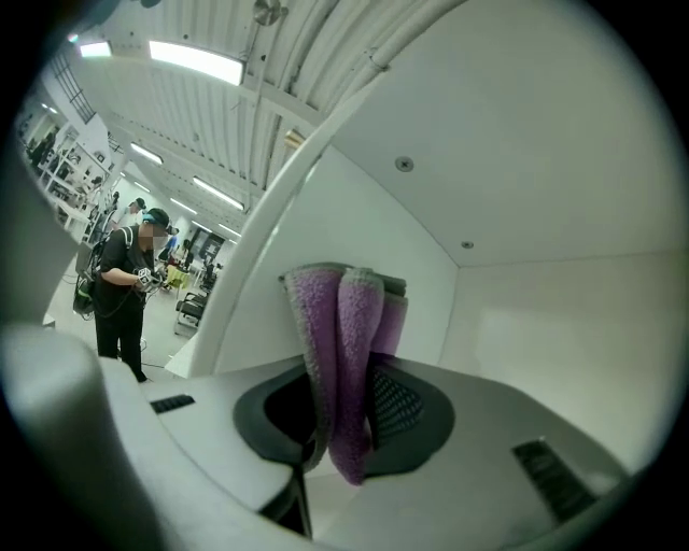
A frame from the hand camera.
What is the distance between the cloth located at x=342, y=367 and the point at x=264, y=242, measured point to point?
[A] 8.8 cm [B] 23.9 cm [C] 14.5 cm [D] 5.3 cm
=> A
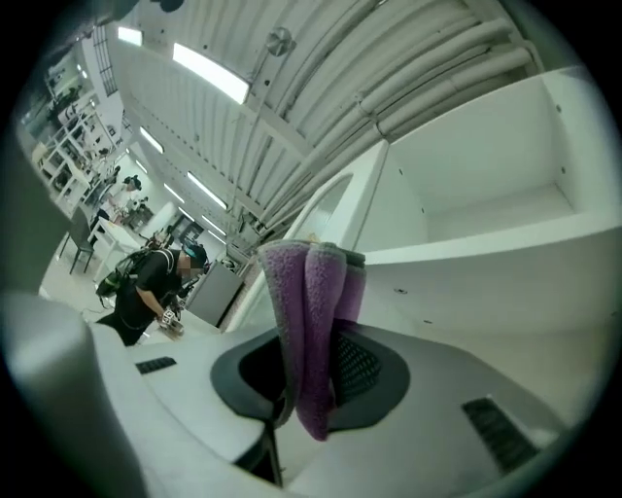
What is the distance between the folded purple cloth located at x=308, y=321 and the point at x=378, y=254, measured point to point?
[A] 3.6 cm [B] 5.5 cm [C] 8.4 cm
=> C
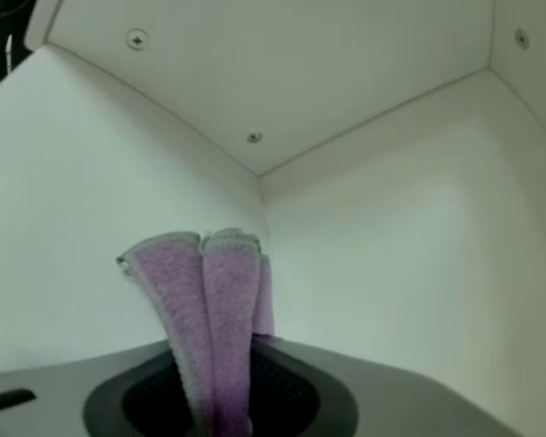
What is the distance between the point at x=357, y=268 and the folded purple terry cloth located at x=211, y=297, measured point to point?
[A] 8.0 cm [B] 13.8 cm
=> B
